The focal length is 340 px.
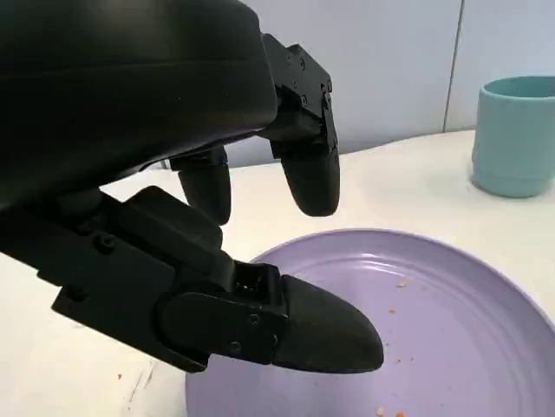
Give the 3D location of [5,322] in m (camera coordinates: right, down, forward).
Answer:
(-0.222, 0.091, 0.271)

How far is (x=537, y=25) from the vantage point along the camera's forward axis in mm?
382

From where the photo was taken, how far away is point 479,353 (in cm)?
19.1

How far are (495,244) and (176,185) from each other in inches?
14.07

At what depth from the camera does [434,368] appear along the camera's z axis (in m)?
0.19

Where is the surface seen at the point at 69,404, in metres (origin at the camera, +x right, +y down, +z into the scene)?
(-0.130, 0.120, 0.207)

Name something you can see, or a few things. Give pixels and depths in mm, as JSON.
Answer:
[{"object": "plate", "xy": [450, 330], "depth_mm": 207}, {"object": "mug", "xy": [516, 135], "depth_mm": 285}]

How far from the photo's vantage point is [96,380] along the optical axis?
0.718ft

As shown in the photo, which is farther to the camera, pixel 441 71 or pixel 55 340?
pixel 441 71

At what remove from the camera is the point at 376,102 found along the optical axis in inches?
16.98

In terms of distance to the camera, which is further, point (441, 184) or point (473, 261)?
point (441, 184)

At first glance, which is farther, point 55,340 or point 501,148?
point 501,148

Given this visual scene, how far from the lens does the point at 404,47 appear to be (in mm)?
392

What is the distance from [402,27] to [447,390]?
0.36 m

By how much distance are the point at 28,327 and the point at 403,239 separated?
29.9cm

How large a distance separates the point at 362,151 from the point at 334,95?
3.20 inches

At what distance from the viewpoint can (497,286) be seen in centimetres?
20.7

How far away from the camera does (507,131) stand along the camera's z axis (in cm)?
28.8
